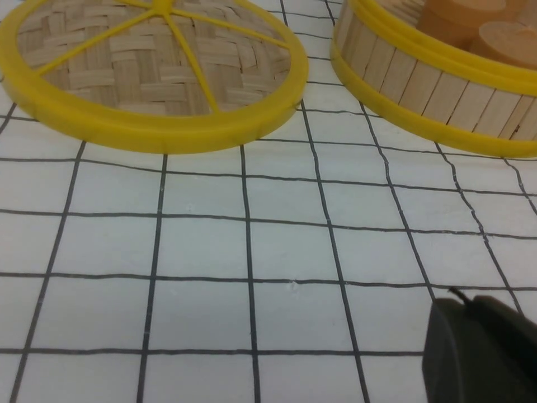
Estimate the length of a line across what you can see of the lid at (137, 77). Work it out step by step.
Physical size ≈ 19.6 cm
Endpoints: (2, 77), (306, 77)
Apparent size = 306 − 2 = 304 px
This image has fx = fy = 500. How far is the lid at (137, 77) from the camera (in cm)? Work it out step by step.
Distance = focal length × physical size ÷ apparent size = 500 × 19.6 ÷ 304 = 32.2 cm
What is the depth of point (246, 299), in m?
0.24
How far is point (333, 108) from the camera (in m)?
0.37
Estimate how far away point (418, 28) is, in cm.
42.3
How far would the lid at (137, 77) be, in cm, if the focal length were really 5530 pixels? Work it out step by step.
Distance = focal length × physical size ÷ apparent size = 5530 × 19.6 ÷ 304 = 356.5 cm
